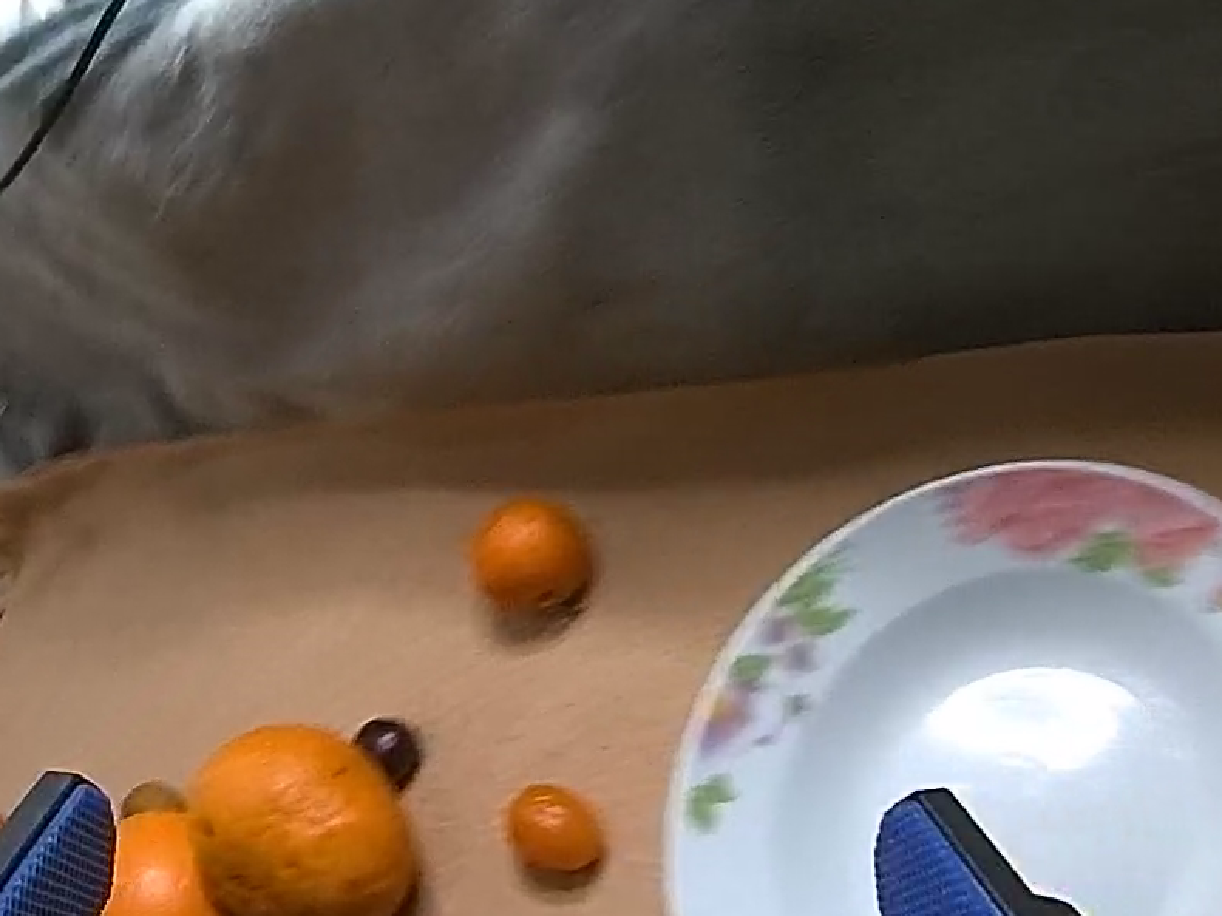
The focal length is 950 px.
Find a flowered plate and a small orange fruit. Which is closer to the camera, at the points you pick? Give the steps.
Flowered plate: pixel (1076, 644), depth ≈ 20.8 cm
Small orange fruit: pixel (535, 547), depth ≈ 28.7 cm
Depths: 20.8 < 28.7
Closer to the camera: flowered plate
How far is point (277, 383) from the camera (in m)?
0.341
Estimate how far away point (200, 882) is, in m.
0.284
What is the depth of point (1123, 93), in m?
0.158
